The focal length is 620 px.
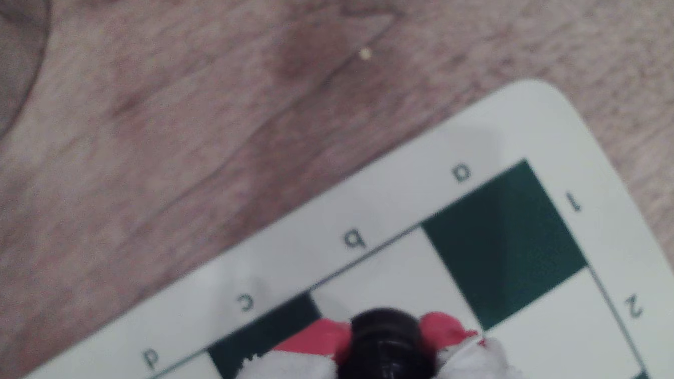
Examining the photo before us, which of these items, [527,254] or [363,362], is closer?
[363,362]

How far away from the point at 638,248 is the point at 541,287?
0.033 m

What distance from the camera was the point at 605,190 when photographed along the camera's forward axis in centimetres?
17.1

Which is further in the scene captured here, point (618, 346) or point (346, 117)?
point (346, 117)

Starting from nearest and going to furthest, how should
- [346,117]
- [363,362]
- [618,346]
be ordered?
[363,362] → [618,346] → [346,117]

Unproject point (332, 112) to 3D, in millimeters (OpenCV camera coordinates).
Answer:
(-2, -24, 190)

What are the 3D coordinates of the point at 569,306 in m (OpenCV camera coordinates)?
(0.067, 0.034, 0.167)

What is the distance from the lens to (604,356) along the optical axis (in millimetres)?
162

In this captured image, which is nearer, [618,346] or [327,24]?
[618,346]

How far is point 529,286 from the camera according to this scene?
0.557 feet

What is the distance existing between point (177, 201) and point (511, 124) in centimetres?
10.7

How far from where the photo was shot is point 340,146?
0.615 feet

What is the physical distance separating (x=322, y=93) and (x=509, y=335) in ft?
0.304

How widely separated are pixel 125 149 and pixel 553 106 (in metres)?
0.140

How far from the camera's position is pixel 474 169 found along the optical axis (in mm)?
179

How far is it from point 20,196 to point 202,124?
0.080 metres

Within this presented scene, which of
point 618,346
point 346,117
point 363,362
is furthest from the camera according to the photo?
point 346,117

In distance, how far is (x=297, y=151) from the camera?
189mm

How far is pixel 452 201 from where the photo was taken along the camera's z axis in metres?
0.178

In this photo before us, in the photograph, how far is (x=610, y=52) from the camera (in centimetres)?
17.9

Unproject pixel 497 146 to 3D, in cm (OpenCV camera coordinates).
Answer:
(4.7, -1.3, 17.9)

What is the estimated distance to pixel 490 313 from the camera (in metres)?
0.170

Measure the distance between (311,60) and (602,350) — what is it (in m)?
0.128
